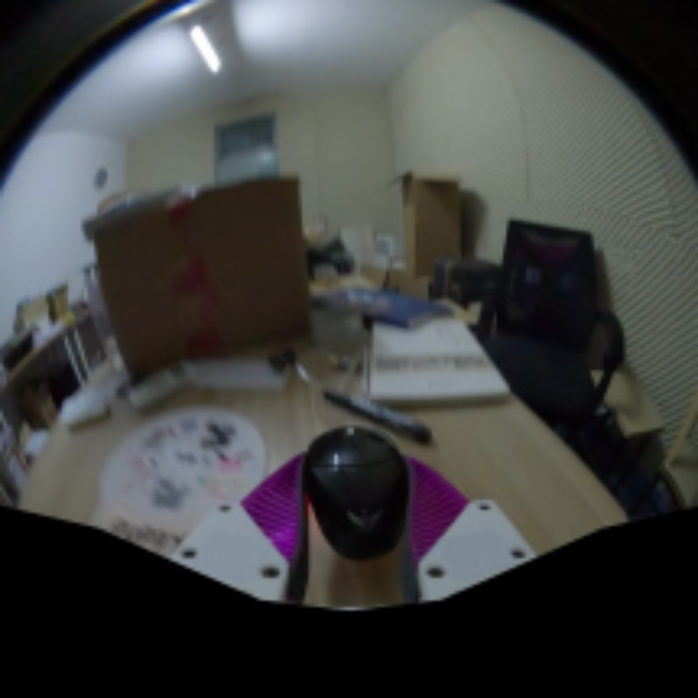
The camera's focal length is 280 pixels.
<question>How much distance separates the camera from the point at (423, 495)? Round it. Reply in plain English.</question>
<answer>Relative to the camera, the point at (423, 495) sits at a depth of 10 centimetres.</answer>
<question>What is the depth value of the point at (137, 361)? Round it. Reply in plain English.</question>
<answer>From the viewpoint of this photo, the point at (137, 361) is 45 centimetres away.</answer>
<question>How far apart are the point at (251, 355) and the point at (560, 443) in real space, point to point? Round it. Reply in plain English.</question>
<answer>In the real scene, the point at (251, 355) and the point at (560, 443) are separated by 50 centimetres, point to point.</answer>
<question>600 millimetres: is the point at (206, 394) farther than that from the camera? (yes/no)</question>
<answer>no</answer>
